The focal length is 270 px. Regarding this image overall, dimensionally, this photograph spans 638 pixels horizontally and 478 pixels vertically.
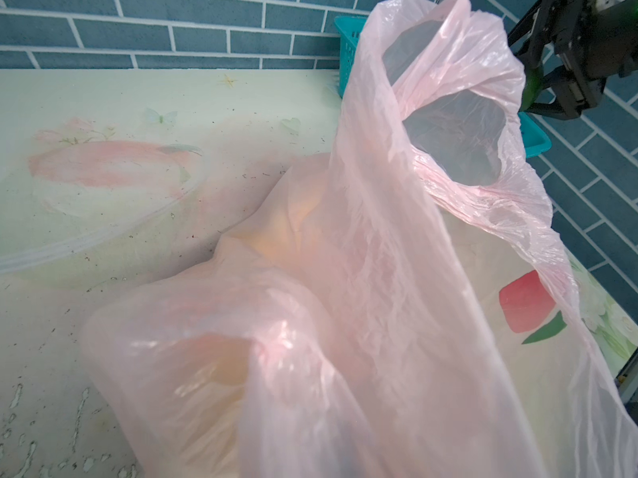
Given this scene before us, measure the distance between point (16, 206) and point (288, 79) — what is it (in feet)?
1.430

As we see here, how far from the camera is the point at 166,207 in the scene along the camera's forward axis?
13.02 inches

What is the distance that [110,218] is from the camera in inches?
12.12

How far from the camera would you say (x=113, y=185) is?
1.083 ft

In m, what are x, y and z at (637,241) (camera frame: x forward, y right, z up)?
(0.455, 0.566, -0.003)

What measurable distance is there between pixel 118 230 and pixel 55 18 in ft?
1.051

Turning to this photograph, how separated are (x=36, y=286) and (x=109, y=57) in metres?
0.369

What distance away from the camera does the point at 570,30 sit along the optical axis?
0.257m

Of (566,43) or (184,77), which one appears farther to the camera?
(184,77)

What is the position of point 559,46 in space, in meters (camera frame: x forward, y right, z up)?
(0.265, 0.234, 0.174)

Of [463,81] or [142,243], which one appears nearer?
[463,81]

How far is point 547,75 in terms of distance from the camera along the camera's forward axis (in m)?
0.293

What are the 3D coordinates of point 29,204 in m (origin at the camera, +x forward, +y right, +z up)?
(0.295, -0.302, 0.033)

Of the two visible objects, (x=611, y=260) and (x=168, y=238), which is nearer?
(x=168, y=238)

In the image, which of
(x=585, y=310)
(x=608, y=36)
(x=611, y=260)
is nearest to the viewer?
(x=608, y=36)

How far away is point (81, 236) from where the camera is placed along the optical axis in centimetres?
29.0

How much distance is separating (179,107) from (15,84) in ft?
0.614

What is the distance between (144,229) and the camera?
1.018 feet

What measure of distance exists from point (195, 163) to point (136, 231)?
11.7 centimetres

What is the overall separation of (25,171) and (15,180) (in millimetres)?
13

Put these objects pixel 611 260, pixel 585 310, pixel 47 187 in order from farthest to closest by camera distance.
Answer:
1. pixel 611 260
2. pixel 585 310
3. pixel 47 187

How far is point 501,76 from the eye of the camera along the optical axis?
14.4 cm

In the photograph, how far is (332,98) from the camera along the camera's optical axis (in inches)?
21.34
